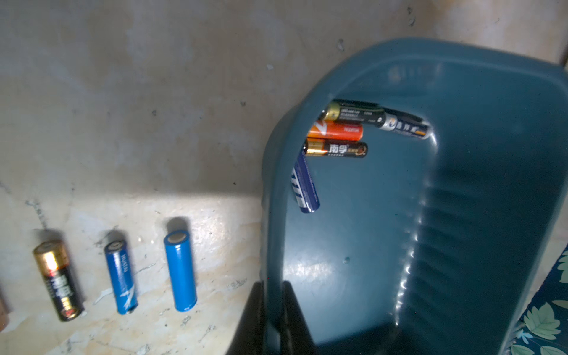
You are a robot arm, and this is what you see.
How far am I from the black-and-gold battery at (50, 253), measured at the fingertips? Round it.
11 cm.
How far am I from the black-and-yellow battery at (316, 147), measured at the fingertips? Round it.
8 cm.
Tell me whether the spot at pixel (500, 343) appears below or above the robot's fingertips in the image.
Below.
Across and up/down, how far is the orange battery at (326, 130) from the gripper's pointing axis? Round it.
Right by 3 cm, then up by 6 cm.
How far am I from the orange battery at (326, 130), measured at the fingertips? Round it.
8 cm.
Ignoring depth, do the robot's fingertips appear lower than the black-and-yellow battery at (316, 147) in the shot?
Yes.
